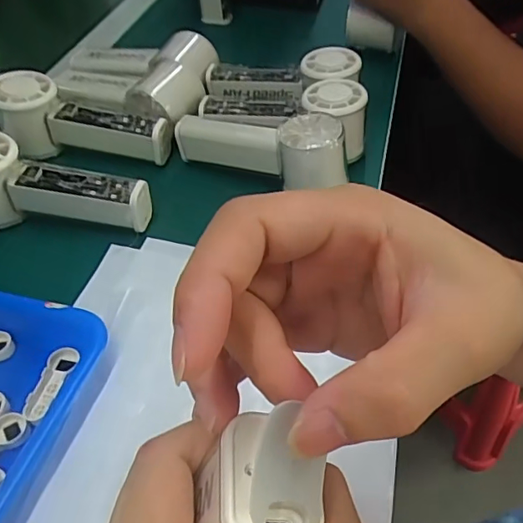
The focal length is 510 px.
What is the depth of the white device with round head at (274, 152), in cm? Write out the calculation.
Opposite edges: (180, 154), (345, 150)
Actual span ≈ 14.4 cm
Span in the image = √((345 − 180)² + (154 − 150)²) = 165 px
Depth = focal length × actual span ÷ span in the image = 510 × 14.4 ÷ 165 = 44.5 cm
